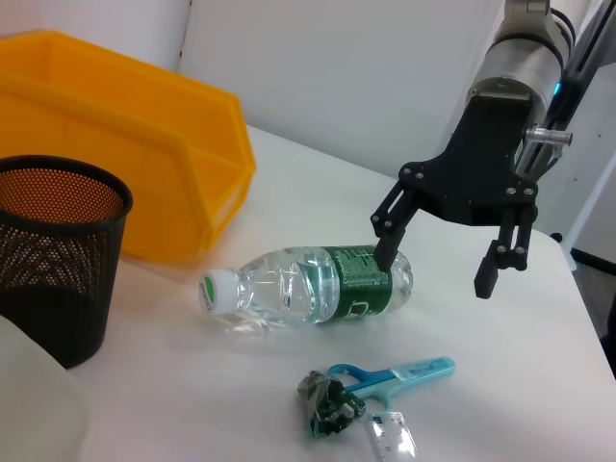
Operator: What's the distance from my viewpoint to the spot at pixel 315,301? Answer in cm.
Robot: The camera is separated from the spot at pixel 315,301 by 43.4cm.
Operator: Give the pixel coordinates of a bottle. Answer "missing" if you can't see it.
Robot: 308,285
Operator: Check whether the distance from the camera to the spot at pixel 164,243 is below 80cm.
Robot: Yes
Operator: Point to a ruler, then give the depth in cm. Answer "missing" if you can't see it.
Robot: missing
